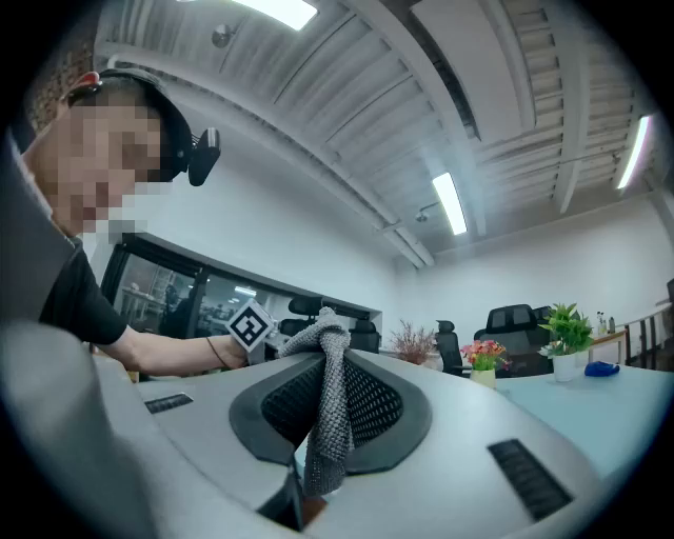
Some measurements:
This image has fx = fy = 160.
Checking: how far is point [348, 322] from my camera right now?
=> 2.82 metres.
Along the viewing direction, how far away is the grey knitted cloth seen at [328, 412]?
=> 0.08 metres.
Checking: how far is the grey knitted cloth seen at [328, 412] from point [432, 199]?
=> 3.25 metres.
